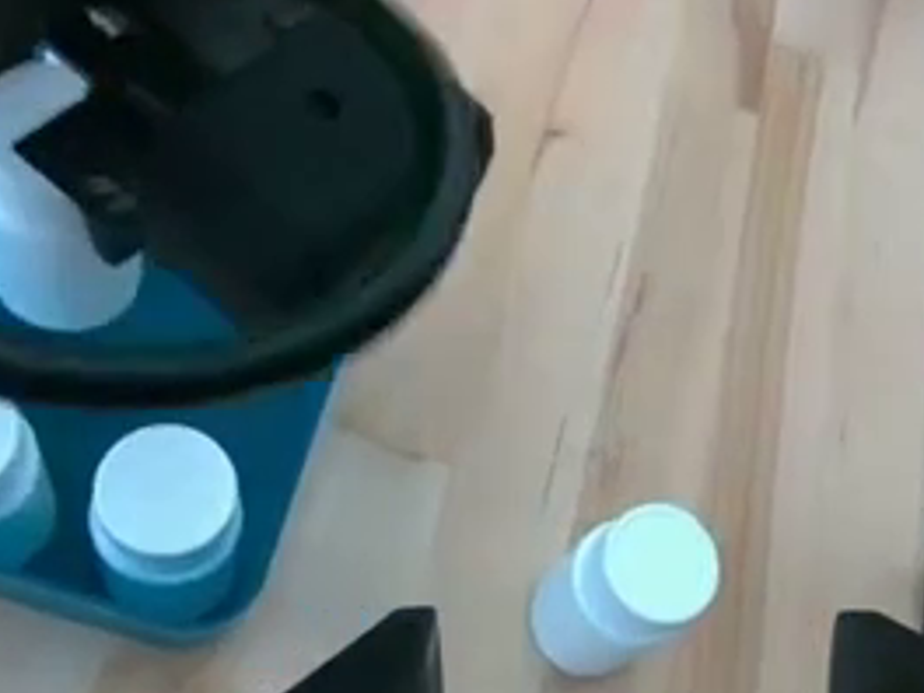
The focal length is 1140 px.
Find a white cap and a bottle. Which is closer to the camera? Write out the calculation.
White cap: at (166, 484), depth ≈ 28.7 cm
Bottle: at (624, 593), depth ≈ 32.0 cm
Depths: 28.7 < 32.0
Closer: white cap
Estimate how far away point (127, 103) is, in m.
0.209
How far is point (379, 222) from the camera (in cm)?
18.6
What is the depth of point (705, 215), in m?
0.468
